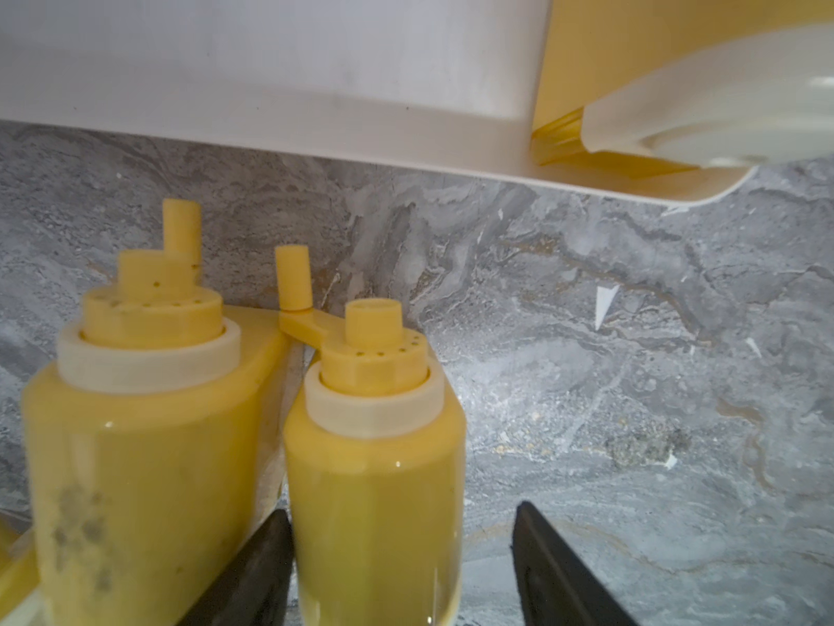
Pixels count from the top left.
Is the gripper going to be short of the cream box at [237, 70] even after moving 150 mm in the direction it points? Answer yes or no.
no

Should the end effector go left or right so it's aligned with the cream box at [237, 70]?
left

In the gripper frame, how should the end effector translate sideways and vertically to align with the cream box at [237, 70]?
left: 57 mm / up: 106 mm

